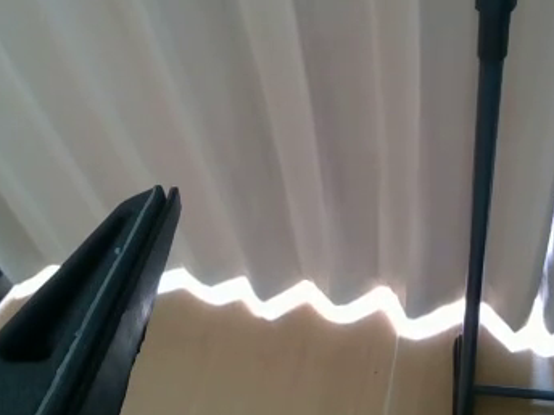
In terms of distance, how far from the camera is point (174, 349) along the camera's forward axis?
1.362 metres

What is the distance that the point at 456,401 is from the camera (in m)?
0.997

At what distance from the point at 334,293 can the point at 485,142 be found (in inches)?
31.96

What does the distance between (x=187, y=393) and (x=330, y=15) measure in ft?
3.003

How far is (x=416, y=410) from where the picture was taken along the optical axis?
1.072 meters

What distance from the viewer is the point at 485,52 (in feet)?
1.563

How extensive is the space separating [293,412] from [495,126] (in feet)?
2.750

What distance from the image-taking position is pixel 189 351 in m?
1.346

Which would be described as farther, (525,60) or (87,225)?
(87,225)

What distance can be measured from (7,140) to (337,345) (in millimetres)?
880

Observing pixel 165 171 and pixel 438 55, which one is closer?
pixel 438 55

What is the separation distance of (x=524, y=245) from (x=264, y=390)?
2.169ft

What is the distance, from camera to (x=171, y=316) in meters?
1.447

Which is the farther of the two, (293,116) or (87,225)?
(87,225)

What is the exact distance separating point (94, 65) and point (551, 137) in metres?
0.810

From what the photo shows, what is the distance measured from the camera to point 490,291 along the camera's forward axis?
1.152 metres

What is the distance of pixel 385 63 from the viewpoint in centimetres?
83.5

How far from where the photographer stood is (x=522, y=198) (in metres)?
0.930

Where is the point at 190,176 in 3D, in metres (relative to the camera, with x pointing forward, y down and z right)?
(1.143, -0.066, -0.185)

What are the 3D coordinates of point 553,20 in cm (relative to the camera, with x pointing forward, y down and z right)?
(70.7, -26.5, 38.6)

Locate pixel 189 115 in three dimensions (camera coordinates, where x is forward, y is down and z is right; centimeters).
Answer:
(101.1, -17.3, -16.6)
